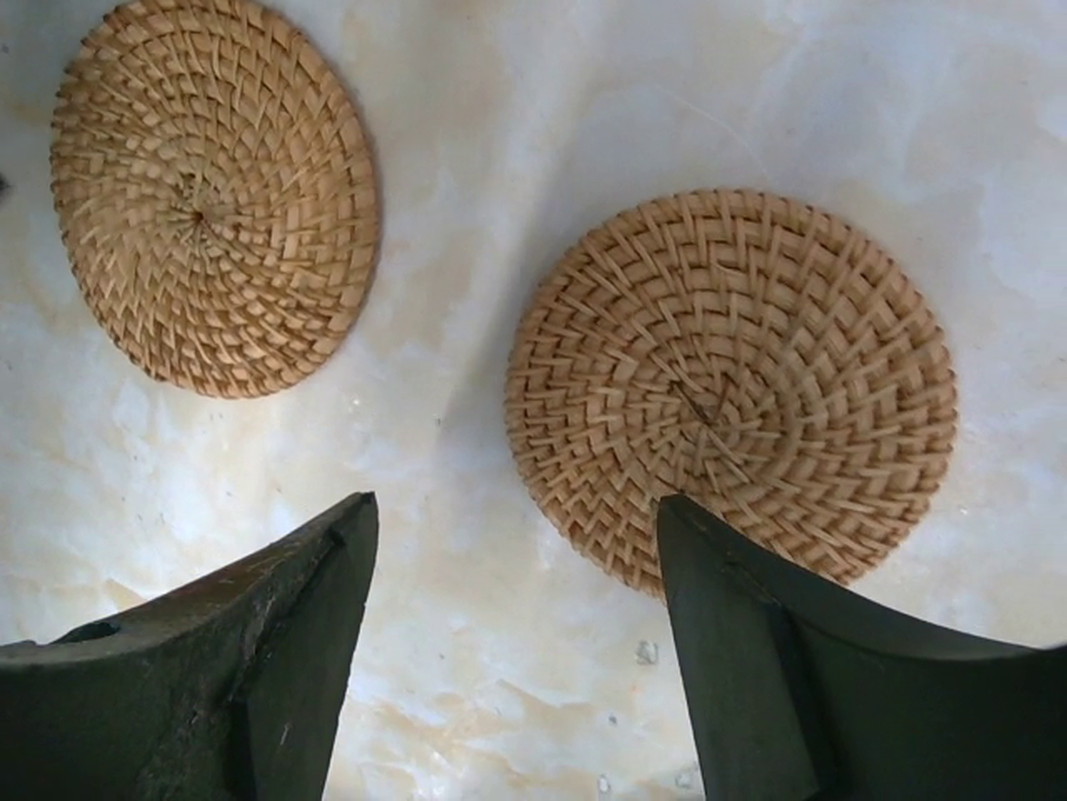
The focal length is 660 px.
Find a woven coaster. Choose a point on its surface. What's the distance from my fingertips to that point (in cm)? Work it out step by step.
Where the fingertips would meet: at (516, 495), depth ≈ 14.9 cm
Woven coaster: at (727, 351), depth ≈ 14.3 cm
Ahead = object depth - fingertip depth = 14.3 - 14.9 = -0.6 cm
Right of the fingertips ≈ 4.6 cm
Down from the fingertips ≈ -3.2 cm
Total distance = sqrt(ahead^2 + right^2 + down^2) = sqrt((-0.6)^2 + 4.6^2 + (-3.2)^2) = 5.6 cm
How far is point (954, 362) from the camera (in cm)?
13.5
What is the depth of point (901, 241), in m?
0.132
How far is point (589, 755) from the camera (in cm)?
18.7
